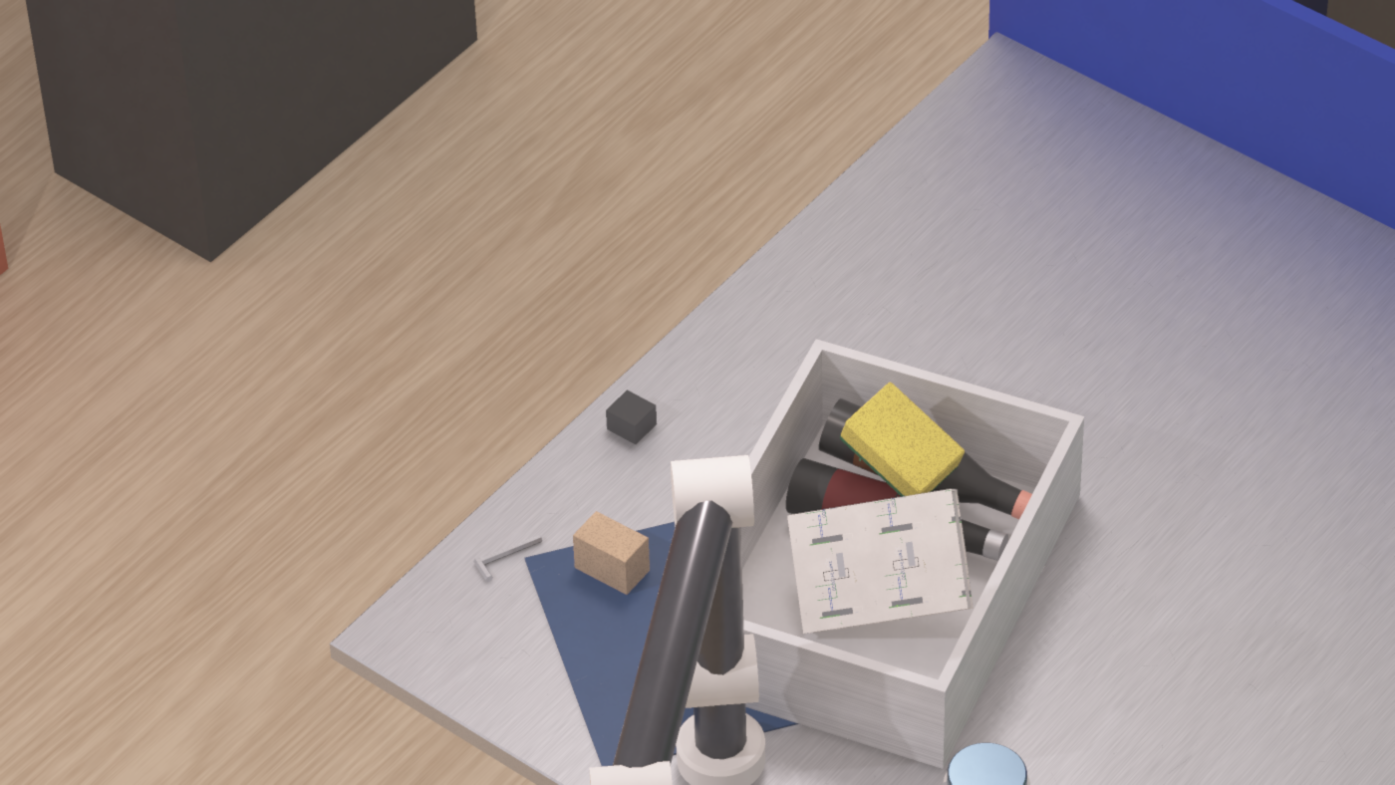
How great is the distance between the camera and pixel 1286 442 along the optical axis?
16.369 feet

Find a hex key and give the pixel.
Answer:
[503,553]

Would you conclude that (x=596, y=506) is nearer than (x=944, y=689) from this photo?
No

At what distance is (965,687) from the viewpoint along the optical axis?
4681 millimetres

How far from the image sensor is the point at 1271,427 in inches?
197.03

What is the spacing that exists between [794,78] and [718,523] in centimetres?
196.5

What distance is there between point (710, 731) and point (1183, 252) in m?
0.910

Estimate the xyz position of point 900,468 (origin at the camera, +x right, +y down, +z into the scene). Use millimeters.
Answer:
(208, 78, 4805)

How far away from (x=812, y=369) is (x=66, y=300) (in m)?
1.452

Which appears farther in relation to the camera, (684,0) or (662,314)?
(684,0)

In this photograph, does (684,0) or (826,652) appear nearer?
(826,652)

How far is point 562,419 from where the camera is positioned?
5.861 meters

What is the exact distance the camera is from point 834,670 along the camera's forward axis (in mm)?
4651

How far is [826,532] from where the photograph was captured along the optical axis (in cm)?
479.2

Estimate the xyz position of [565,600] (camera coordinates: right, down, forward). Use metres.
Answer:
(-0.137, 0.215, 4.856)

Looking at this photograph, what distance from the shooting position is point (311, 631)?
5630 millimetres

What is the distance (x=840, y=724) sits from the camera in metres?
4.708

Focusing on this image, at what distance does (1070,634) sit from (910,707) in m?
0.250

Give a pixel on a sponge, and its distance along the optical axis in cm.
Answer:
(901,442), 481.7 cm
